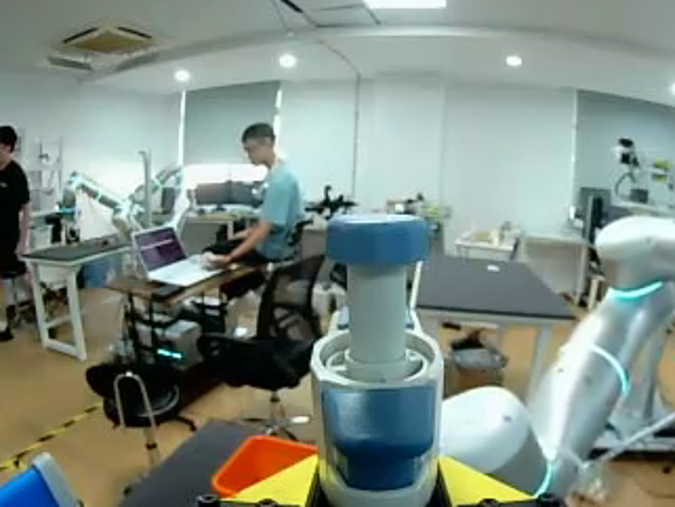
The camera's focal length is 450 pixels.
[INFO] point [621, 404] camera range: 2.08 m.
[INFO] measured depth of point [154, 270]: 2.21 m.
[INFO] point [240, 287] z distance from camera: 2.77 m.
